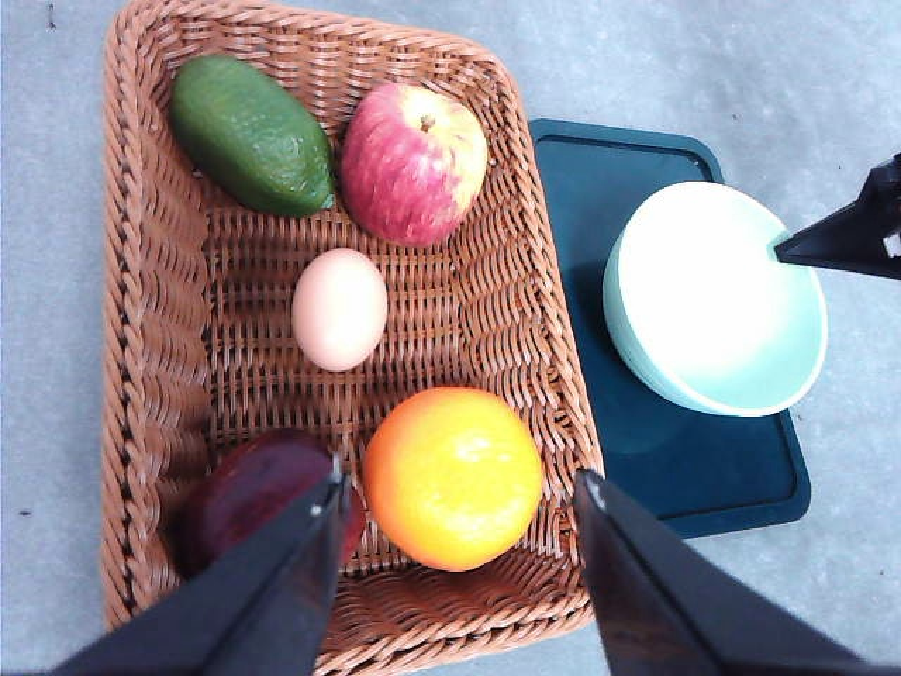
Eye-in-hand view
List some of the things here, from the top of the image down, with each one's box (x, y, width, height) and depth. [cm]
wicker basket: [101, 0, 500, 675]; 28.9 cm
green avocado: [169, 55, 165, 162]; 28.3 cm
red apple: [341, 83, 146, 163]; 28.9 cm
dark teal tray: [529, 120, 280, 417]; 38.6 cm
egg: [291, 248, 96, 124]; 28.6 cm
orange fruit: [363, 387, 179, 185]; 25.7 cm
red apple: [177, 430, 188, 145]; 23.2 cm

